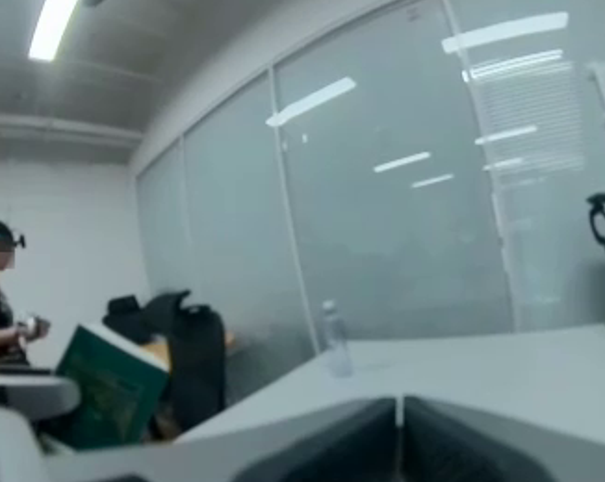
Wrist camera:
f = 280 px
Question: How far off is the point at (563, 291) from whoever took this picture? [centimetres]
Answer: Roughly 74.4 cm

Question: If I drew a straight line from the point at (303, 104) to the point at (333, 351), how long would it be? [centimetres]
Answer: Roughly 134.6 cm

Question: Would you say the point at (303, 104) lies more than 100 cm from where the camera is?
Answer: Yes

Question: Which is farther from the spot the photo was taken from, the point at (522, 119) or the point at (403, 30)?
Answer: The point at (403, 30)

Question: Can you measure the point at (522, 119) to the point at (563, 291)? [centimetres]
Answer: Roughly 73.2 cm

